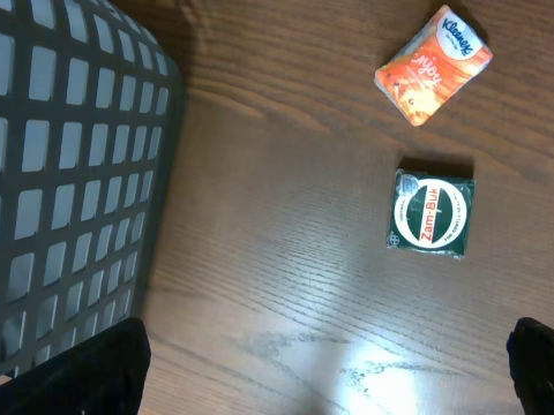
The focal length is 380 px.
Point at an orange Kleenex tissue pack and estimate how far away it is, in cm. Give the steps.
Pixel: (446, 55)
Opposite edges: (395, 103), (471, 29)
Size in the image = √((471 - 395)² + (103 - 29)²) = 106 px
Real size ≈ 7.4 cm
Depth = focal length × real size / size in the image = 380 × 7.4 / 106 = 26.5 cm
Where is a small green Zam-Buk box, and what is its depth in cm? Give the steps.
Pixel: (433, 200)
Opposite edges: (391, 208), (468, 219)
Size in the image = √((468 - 391)² + (219 - 208)²) = 78 px
Real size ≈ 6.0 cm
Depth = focal length × real size / size in the image = 380 × 6.0 / 78 = 29.2 cm
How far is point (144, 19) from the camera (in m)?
0.340
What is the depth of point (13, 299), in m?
0.197
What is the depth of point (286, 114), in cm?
32.9
